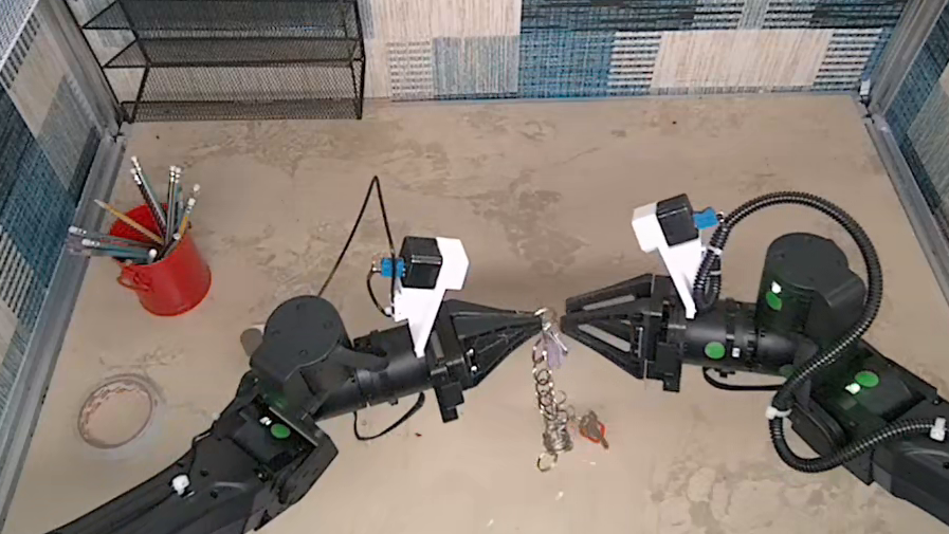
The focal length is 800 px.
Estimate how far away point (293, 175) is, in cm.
115.6
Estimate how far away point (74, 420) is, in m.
0.901
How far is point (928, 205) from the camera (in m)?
1.159
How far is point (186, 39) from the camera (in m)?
1.163
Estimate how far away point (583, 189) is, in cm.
113.9
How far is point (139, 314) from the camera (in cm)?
100.6
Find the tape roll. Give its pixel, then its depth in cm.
(114, 410), 93.1 cm
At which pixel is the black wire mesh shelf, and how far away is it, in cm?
(199, 1), 111.8 cm
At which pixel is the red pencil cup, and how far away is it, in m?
(166, 265), 0.941 m
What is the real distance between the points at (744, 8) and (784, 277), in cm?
68.0
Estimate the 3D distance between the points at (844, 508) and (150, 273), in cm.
81.3
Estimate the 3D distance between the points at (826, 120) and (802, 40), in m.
0.129
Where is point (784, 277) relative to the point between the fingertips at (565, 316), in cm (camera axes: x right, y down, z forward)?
14.4, -4.8, -11.6
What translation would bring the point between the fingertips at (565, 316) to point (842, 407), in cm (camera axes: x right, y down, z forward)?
18.3, 4.5, -12.2
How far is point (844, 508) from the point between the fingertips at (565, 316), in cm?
42.2
